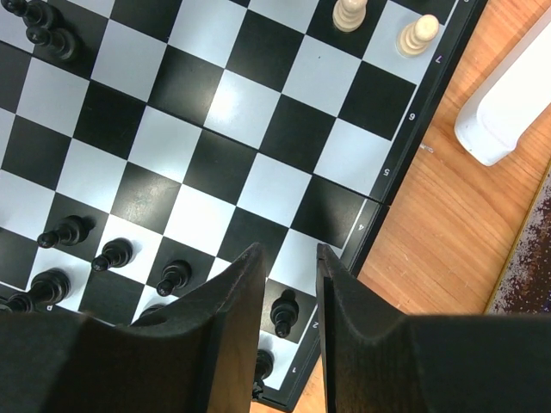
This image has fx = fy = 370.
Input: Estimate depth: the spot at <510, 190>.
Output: Estimated at 206 millimeters.
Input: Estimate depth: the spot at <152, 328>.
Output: Estimated at 69 millimeters.
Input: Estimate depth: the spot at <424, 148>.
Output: Estimated at 206 millimeters.
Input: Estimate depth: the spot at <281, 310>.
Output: Estimated at 207 millimeters.
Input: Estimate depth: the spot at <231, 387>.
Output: Estimated at 84 millimeters.
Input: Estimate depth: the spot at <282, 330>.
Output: Estimated at 192 millimeters.
